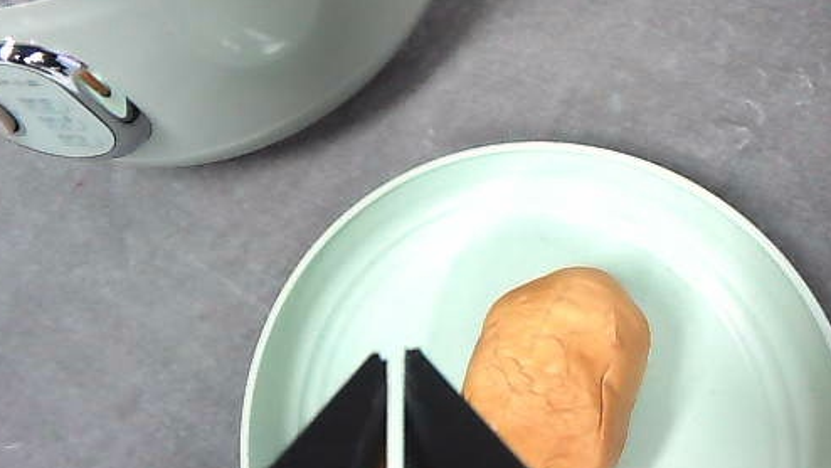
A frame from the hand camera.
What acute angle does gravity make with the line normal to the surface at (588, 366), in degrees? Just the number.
20

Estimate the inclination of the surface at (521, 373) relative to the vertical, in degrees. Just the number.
84

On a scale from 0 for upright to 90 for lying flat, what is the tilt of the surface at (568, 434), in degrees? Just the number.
69

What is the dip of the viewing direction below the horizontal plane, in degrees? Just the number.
67

